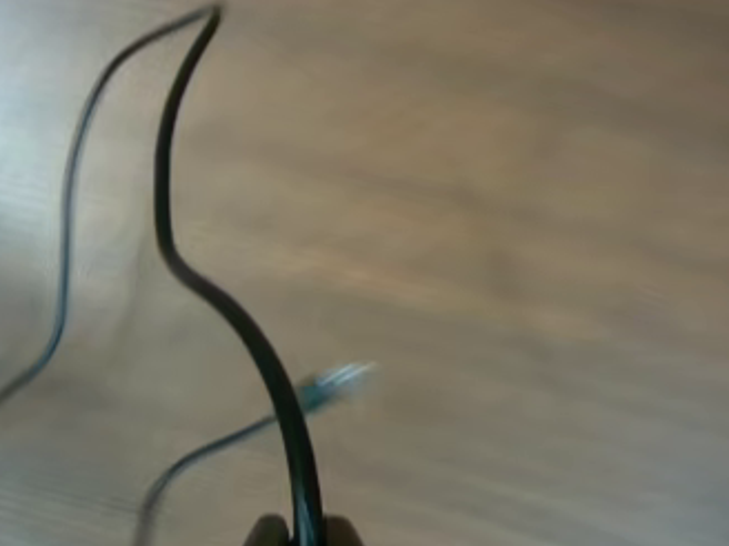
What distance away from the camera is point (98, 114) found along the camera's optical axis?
0.33m

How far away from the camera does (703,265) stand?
0.34 metres

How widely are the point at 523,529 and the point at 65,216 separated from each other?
0.843 feet

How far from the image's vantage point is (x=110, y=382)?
1.074 ft

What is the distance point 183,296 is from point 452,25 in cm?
17.7

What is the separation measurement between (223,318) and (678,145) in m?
0.22

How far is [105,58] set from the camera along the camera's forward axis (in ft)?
1.09

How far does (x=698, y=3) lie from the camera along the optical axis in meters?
0.34

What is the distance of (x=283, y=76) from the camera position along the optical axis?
33.5cm

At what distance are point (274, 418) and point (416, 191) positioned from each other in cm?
12.3

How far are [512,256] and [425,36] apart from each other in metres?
0.11

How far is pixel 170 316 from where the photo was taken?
330 mm

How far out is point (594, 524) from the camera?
1.098 feet

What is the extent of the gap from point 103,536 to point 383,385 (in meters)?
0.15

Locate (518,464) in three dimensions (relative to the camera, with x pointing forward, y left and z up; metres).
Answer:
(0.334, -0.070, -0.088)

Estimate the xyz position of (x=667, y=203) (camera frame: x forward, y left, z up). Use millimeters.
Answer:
(341, -137, 32)

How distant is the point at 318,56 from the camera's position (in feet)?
1.10

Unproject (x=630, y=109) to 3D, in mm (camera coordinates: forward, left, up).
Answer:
(341, -121, 75)
